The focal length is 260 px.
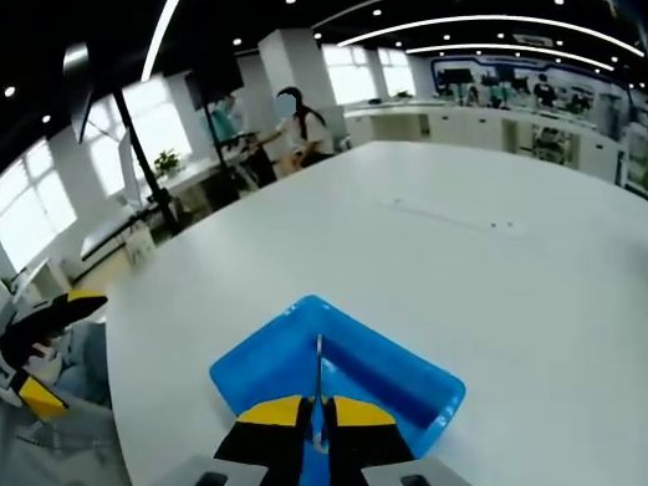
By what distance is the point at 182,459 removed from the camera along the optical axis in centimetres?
15.4

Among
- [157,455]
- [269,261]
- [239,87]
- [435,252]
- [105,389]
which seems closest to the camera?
[157,455]

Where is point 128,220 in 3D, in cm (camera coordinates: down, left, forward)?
(-7.8, 54.1, 58.2)

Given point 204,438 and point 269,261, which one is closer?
point 204,438

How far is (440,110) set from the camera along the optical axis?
2.239 metres

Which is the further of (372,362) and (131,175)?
(131,175)

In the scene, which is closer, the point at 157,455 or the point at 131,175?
the point at 157,455

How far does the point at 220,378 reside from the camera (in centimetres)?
18.1

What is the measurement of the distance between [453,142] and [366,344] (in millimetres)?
2701

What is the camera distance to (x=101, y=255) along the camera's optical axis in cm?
306.9

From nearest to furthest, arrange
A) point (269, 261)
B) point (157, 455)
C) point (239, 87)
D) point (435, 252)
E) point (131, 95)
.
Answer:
1. point (157, 455)
2. point (435, 252)
3. point (269, 261)
4. point (239, 87)
5. point (131, 95)

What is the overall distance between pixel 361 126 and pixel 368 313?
3.003 m

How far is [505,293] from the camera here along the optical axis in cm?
25.0

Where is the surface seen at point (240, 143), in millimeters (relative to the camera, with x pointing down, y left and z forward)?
(-863, 696, 2045)

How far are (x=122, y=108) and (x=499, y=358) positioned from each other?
108.8cm

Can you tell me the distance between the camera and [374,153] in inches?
36.23

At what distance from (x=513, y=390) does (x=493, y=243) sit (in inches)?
9.29

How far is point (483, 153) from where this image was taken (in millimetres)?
736

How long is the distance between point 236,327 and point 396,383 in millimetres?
207

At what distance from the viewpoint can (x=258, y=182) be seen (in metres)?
2.446

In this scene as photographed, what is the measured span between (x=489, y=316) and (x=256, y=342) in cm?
23.9

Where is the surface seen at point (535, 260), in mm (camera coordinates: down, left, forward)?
(15, -298, 280)

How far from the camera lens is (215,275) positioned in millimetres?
426
